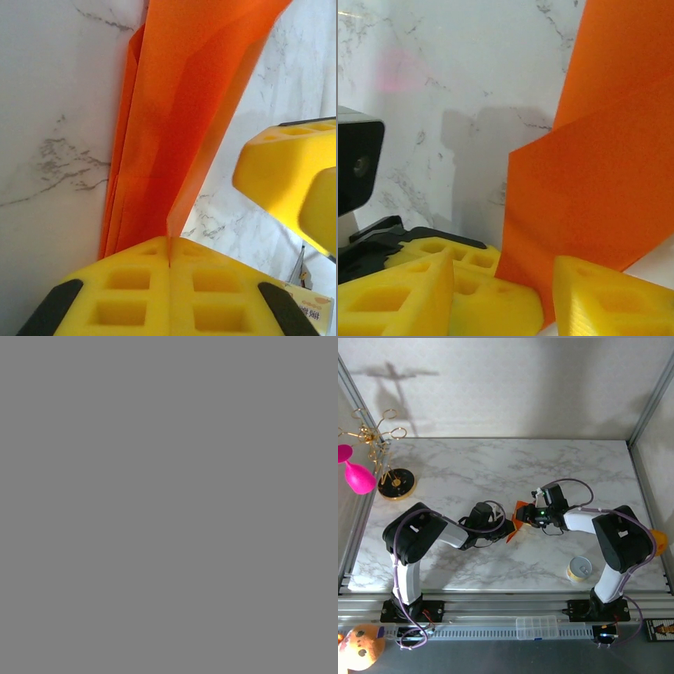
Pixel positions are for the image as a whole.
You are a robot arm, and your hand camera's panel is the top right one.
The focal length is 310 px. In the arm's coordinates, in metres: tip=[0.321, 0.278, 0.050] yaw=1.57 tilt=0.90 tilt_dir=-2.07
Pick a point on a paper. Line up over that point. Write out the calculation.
Paper: at (627, 157)
Spot straight below the gripper: (549, 252)
Gap right in the picture ≈ 0.024 m
Gap up in the picture ≈ 0.034 m
Picture right, in the arm's axes = (cos(yaw), sin(yaw)) = (cos(1.57), sin(1.57)) = (0.001, 1.000)
Picture up, in the arm's axes = (-sin(yaw), cos(yaw)) = (-1.000, 0.001)
Move = gap right × picture right + gap up × picture up = 0.024 × (0.001, 1.000) + 0.034 × (-1.000, 0.001) = (-0.034, 0.024) m
New position = tip + move = (0.321, 0.278) + (-0.034, 0.024) = (0.287, 0.302) m
Length of the move = √((-0.034)² + 0.024²) = 0.042 m
Lined up to begin with (within 0.02 m)? 0.042 ≥ 0.02, so no
